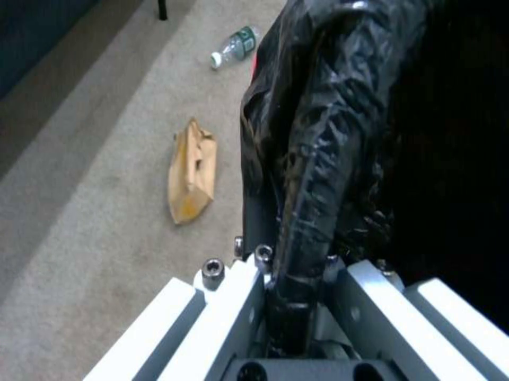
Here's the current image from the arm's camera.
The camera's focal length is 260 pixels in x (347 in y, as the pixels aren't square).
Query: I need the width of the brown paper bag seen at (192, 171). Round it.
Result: 10cm wide.
